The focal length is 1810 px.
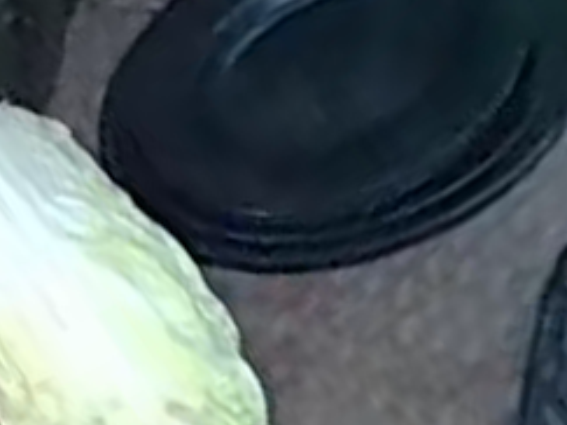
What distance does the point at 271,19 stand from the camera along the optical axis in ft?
2.691

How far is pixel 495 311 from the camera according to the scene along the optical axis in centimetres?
74.8

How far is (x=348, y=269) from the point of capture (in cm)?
75.9

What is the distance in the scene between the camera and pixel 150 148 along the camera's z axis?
775 mm

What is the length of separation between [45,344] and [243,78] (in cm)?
19.5

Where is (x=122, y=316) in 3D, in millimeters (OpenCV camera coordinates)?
(-57, 37, 646)

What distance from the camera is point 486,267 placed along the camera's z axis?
2.492 ft

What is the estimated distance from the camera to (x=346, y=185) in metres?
0.775

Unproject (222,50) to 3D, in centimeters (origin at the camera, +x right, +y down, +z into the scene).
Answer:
(-2.7, -7.2, 80.7)

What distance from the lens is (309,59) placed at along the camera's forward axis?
808mm

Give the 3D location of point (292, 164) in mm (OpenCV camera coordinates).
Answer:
(4, -21, 780)

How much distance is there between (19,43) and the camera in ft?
2.465

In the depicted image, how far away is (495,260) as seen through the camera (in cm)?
76.1

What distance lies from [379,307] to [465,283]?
0.038m
